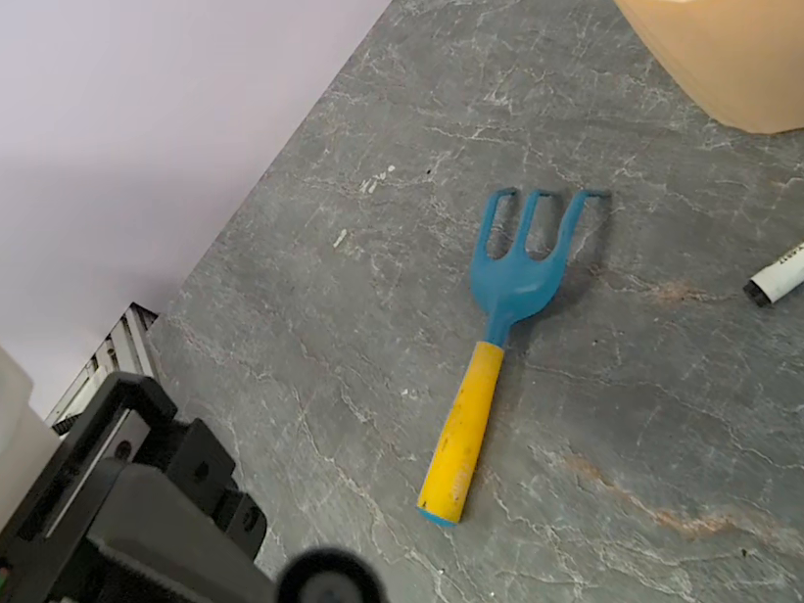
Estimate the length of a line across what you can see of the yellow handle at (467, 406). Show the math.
True size ≈ 9.9 cm
Endpoints: (437, 518), (485, 343)
Size in pixels = √((485 − 437)² + (518 − 343)²) = 181 px
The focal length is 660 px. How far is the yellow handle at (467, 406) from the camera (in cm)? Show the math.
Depth = focal length × true size ÷ size in pixels = 660 × 9.9 ÷ 181 = 36.1 cm
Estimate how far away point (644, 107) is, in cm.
40.9
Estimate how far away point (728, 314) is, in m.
0.329
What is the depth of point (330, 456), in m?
0.471
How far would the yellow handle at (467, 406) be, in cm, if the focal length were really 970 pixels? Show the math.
Depth = focal length × true size ÷ size in pixels = 970 × 9.9 ÷ 181 = 53.1 cm
